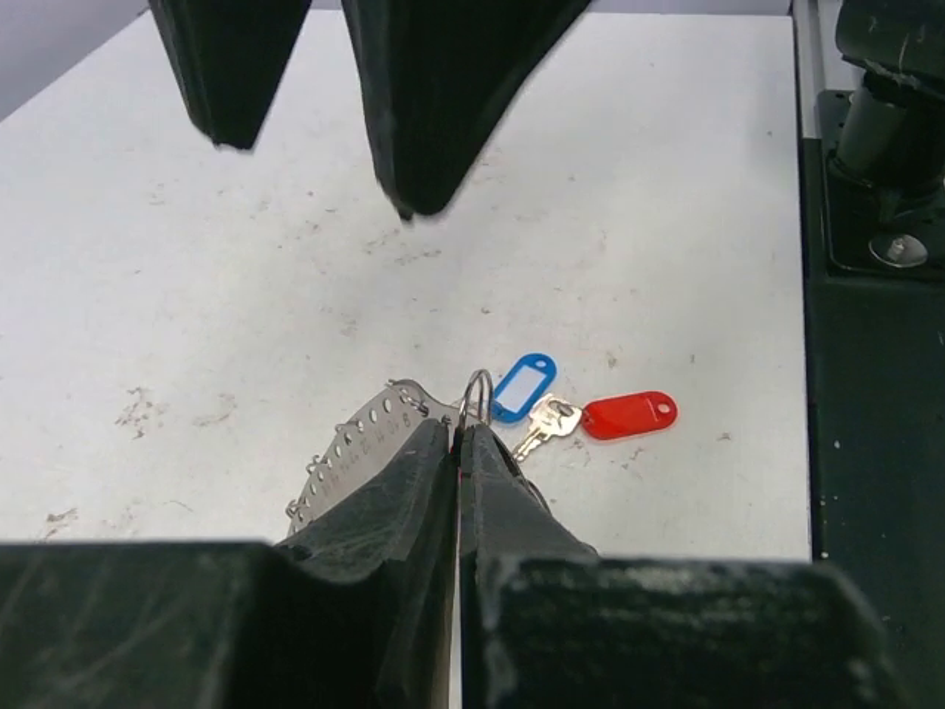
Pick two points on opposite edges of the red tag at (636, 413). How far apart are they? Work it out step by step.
Actual size ≈ 4.9 cm
Endpoints: (580, 424), (675, 407)
Size in the image = √((675 − 580)² + (424 − 407)²) = 97 px
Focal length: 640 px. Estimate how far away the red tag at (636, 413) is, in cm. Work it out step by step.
Depth = focal length × actual size / size in the image = 640 × 4.9 / 97 = 32.3 cm
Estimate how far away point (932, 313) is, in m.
0.341
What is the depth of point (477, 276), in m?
0.397
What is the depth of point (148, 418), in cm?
35.3
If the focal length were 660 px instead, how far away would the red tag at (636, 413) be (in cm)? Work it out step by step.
Depth = focal length × actual size / size in the image = 660 × 4.9 / 97 = 33.3 cm
